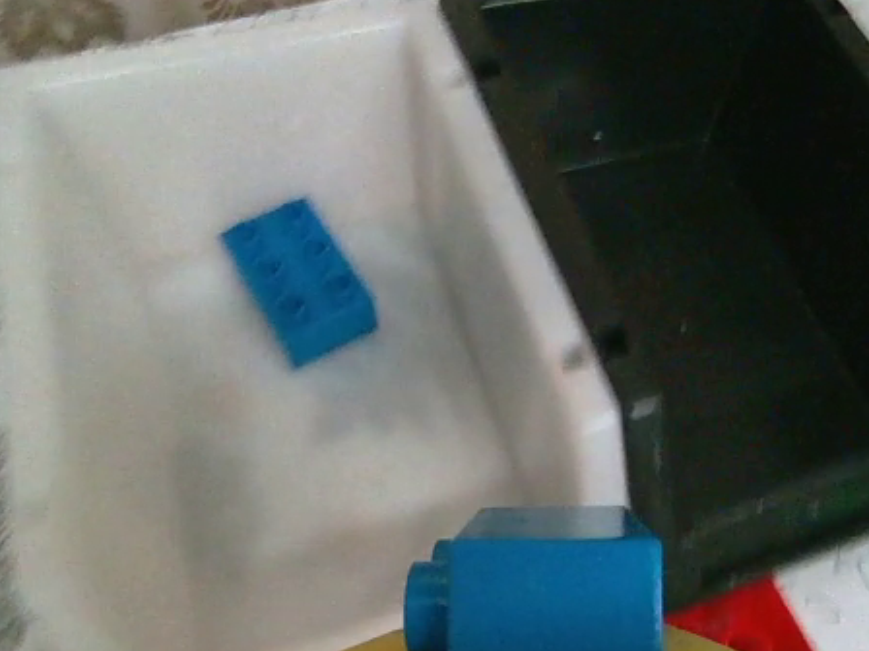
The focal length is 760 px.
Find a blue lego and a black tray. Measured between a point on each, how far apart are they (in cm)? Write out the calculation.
Blue lego: pixel (315, 303), depth ≈ 23.5 cm
Black tray: pixel (815, 310), depth ≈ 26.8 cm
Gap in the image plane ≈ 16.9 cm
Depth gap = 26.8 − 23.5 = 3.3 cm
Straight-line distance = √(gap in the image plane² + depth gap²) = √(16.9² + 3.3²) = 17.2 cm
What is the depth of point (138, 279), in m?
0.25
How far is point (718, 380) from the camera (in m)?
0.26
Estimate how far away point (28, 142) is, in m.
0.19
